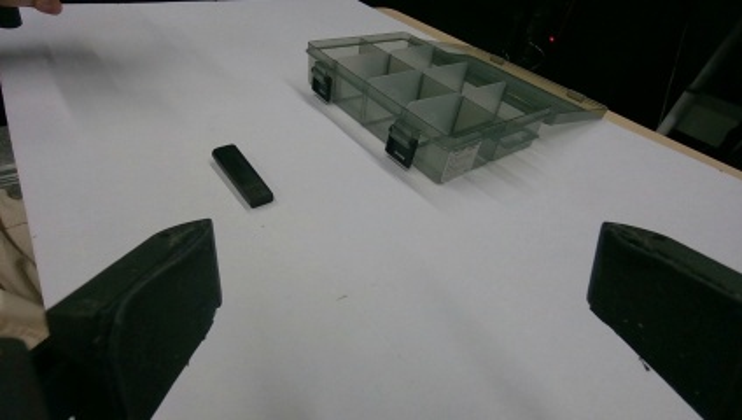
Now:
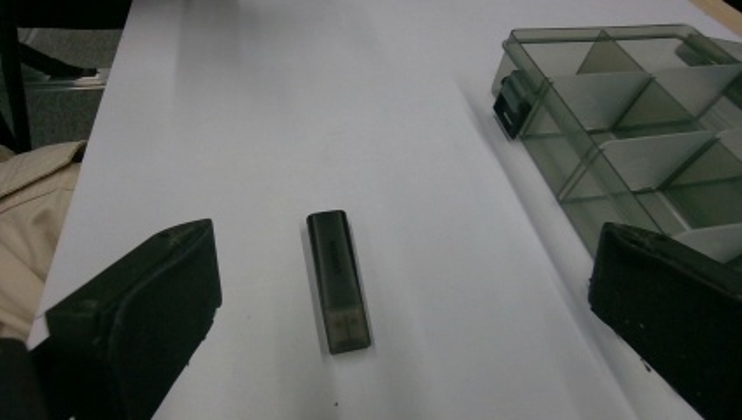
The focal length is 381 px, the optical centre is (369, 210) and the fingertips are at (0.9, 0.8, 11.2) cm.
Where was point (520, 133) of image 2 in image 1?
[331, 98]
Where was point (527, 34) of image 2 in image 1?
[320, 43]
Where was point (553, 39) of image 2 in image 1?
[336, 45]
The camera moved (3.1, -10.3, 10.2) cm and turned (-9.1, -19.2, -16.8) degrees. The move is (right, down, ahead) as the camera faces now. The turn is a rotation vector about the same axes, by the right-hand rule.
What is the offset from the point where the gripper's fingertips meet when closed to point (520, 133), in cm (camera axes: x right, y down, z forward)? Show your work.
Match in image 1: (331, 98)
Lens distortion: small
Without the rotation = (331, 98) rotated by (9.1, 19.2, 16.8) degrees = (509, 36)
Disparity in y = 36 − 133 = -97 px
Pixels from centre = 36 − 210 = -174 px
Depth = (focal length × move down − pixels from centre × move ahead) ÷ disparity = (381 × (-10.3) − (-174) × 10.2) ÷ (-97) = (-3924.3 − (-1774.8)) ÷ (-97) = -2149.5 ÷ (-97) = 22.2 cm
Right of the camera = (x − centre x) × depth ÷ focal length = (520 − 369) × 22.2 ÷ 381 = 8.8 cm
Down from the camera = (y − centre y) × depth ÷ focal length = (133 − 210) × 22.2 ÷ 381 = -4.5 cm
From the fingertips = (right, down, depth) − fingertips = (8.8, -4.5, 22.2) − (0.9, 0.8, 11.2) = (7.9, -5.3, 11.0) cm
Between the fingers? no
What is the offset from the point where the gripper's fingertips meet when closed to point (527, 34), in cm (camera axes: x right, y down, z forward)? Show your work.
Match in image 1: (320, 43)
Lens distortion: small
Without the rotation = (320, 43) rotated by (9.1, 19.2, 16.8) degrees = (517, -31)
Disparity in y = -31 − 34 = -65 px
Pixels from centre = -31 − 210 = -241 px
Depth = (focal length × move down − pixels from centre × move ahead) ÷ disparity = (381 × (-10.3) − (-241) × 10.2) ÷ (-65) = (-3924.3 − (-2458.2)) ÷ (-65) = -1466.1 ÷ (-65) = 22.6 cm
Right of the camera = (x − centre x) × depth ÷ focal length = (527 − 369) × 22.6 ÷ 381 = 9.4 cm
Down from the camera = (y − centre y) × depth ÷ focal length = (34 − 210) × 22.6 ÷ 381 = -10.4 cm
From the fingertips = (right, down, depth) − fingertips = (9.4, -10.4, 22.6) − (0.9, 0.8, 11.2) = (8.5, -11.2, 11.4) cm
Between the fingers? no
